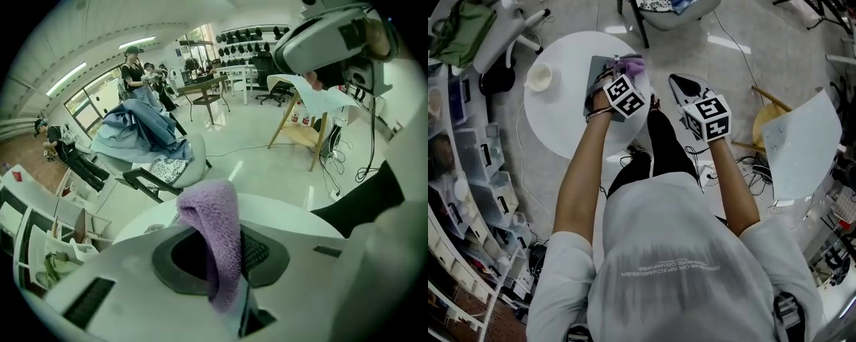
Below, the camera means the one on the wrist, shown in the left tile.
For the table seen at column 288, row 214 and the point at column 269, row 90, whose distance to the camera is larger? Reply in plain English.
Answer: The point at column 269, row 90.
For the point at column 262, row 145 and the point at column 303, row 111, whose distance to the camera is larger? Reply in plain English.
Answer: The point at column 262, row 145.
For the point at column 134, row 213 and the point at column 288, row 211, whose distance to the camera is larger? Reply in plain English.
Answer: The point at column 134, row 213.
